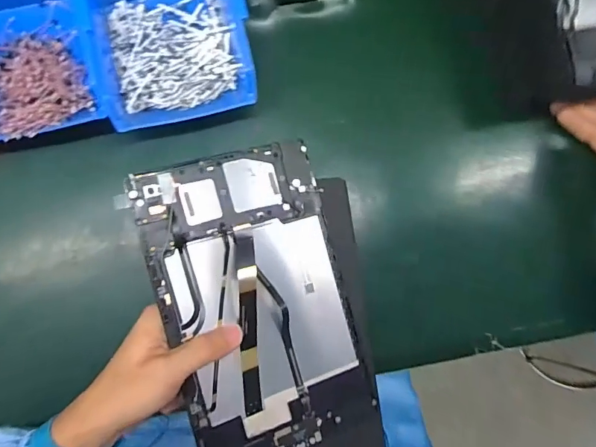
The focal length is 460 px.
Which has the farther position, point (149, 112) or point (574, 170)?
point (574, 170)

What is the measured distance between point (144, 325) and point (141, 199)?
9.5 centimetres

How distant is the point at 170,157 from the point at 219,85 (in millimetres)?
82

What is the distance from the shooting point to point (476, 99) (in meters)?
0.477

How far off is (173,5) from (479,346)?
42.5cm

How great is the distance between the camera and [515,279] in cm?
45.6

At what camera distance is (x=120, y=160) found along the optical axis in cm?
40.1

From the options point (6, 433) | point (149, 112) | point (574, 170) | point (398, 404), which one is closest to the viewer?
point (6, 433)

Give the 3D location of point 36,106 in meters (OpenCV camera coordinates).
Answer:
(-0.223, -0.099, 0.372)

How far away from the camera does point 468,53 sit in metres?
0.475

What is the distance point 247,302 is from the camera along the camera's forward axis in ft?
1.139

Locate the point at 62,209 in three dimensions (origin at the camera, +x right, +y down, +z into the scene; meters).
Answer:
(-0.219, -0.013, 0.406)

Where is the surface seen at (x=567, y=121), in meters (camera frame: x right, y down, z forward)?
(0.251, -0.096, 0.450)

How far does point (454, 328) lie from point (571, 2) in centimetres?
28.8

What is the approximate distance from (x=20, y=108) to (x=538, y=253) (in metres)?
0.491

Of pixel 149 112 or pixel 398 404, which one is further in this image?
pixel 398 404

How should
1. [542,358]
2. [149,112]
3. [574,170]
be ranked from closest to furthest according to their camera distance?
1. [149,112]
2. [574,170]
3. [542,358]

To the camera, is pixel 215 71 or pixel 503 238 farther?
pixel 503 238

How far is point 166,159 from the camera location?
42.6 centimetres

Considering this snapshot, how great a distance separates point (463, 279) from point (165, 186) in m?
0.298

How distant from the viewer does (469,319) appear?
1.455ft

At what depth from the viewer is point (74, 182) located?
1.328 feet

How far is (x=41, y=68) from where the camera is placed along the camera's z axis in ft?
1.251
